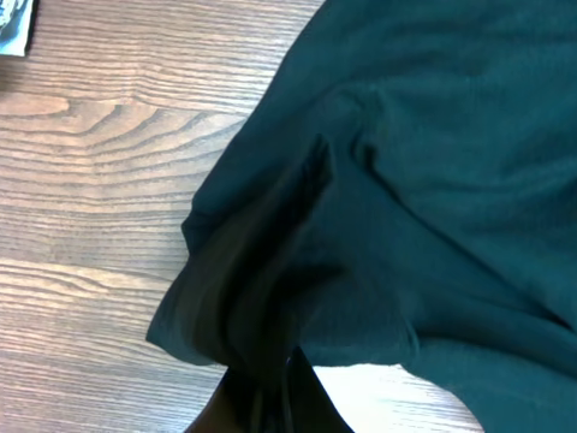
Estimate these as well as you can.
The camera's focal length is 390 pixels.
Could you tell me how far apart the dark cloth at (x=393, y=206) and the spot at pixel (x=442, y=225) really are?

A string stretched from the dark cloth at (x=393, y=206) to the spot at pixel (x=442, y=225) would measure 3.6 cm.

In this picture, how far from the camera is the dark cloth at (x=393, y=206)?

The dark cloth at (x=393, y=206) is at a depth of 27.9 cm.

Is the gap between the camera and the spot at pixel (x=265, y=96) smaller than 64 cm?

yes

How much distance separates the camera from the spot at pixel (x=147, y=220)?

The spot at pixel (x=147, y=220) appears at a camera distance of 28.2 cm.

